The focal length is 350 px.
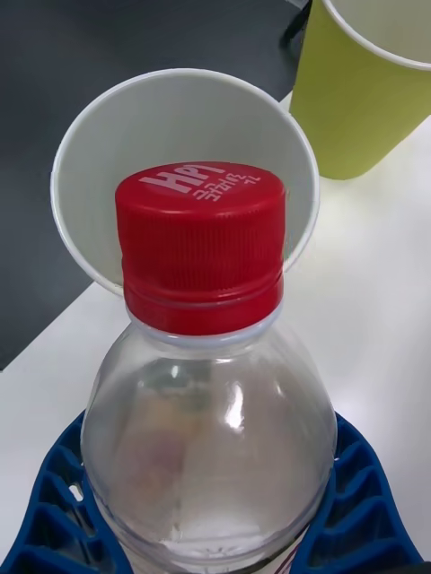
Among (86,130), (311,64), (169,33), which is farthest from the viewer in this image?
(169,33)

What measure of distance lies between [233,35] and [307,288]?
58.99 inches

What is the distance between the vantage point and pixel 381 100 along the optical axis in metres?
0.363

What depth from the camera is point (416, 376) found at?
0.468 m

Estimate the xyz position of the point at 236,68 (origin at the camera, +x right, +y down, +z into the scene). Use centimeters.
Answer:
(9.4, -92.9, 147.5)

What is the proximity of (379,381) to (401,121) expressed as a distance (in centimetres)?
32.1

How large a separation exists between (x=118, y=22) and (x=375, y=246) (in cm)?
163.3

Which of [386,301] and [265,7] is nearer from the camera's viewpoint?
[386,301]

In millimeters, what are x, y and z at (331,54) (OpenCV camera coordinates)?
(118, -237, 352)

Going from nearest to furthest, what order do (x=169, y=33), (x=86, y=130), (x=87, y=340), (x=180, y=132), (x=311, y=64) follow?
(x=86, y=130), (x=180, y=132), (x=311, y=64), (x=87, y=340), (x=169, y=33)

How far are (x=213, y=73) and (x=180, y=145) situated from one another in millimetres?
85

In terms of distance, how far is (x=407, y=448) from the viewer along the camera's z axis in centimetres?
44.5

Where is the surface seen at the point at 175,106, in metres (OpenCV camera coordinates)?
(-0.036, -0.170, 0.327)

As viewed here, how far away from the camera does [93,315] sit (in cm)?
46.9

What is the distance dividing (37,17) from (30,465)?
1.868 metres

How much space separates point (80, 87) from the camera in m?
1.466

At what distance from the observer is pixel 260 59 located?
1.487 metres

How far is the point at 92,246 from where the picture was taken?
0.970 ft

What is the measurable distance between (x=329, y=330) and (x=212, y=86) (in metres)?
0.335

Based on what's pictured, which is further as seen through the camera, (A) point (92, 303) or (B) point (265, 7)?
(B) point (265, 7)

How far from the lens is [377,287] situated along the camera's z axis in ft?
1.642

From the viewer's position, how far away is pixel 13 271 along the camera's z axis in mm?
1311

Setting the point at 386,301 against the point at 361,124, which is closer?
the point at 361,124
